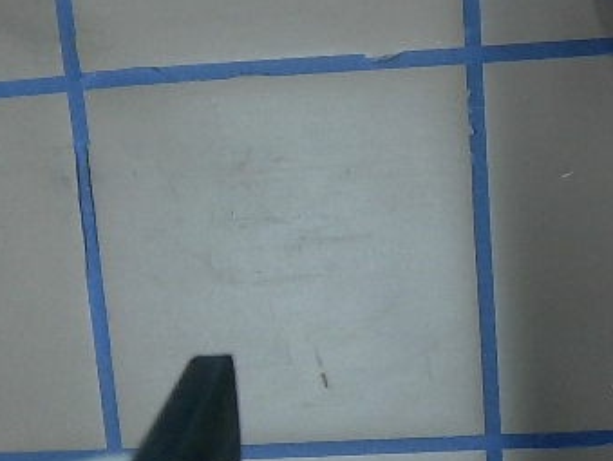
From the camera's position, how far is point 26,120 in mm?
531

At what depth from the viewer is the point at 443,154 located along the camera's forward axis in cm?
48.8

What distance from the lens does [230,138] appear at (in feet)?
1.673

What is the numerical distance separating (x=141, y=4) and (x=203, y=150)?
9.2 cm

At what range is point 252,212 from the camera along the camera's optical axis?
0.517 meters

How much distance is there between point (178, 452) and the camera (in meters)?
0.119

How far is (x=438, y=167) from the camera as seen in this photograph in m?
0.490

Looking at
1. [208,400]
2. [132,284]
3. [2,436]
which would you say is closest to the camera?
[208,400]

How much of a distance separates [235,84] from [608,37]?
0.218 m

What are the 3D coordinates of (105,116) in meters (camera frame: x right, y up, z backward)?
(-0.118, 0.068, -0.521)

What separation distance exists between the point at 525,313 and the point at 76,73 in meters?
0.302

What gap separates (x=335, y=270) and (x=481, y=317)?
92 mm

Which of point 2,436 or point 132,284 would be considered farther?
point 2,436

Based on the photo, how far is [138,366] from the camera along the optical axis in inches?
21.70

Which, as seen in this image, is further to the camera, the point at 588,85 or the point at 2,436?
the point at 2,436

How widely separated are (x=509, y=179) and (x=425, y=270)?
0.242 ft

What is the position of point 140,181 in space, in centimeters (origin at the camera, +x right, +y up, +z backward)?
(-9.8, 3.0, -52.6)

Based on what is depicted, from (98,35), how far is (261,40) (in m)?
0.096

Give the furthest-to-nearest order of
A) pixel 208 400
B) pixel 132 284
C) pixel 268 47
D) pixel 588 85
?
pixel 132 284, pixel 268 47, pixel 588 85, pixel 208 400

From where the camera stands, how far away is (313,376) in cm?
53.2

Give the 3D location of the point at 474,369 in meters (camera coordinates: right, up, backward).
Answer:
(0.102, -0.085, -0.512)

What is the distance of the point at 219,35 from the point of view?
0.498 m

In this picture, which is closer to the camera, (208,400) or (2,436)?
(208,400)
